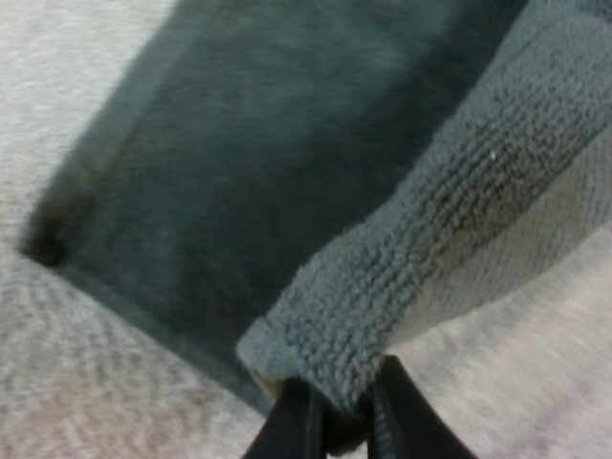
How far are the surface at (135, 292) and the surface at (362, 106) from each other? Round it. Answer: Estimated: 12 cm.
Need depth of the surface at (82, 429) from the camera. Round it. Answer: I'd say 24 cm.
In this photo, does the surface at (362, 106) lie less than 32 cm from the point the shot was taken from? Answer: yes
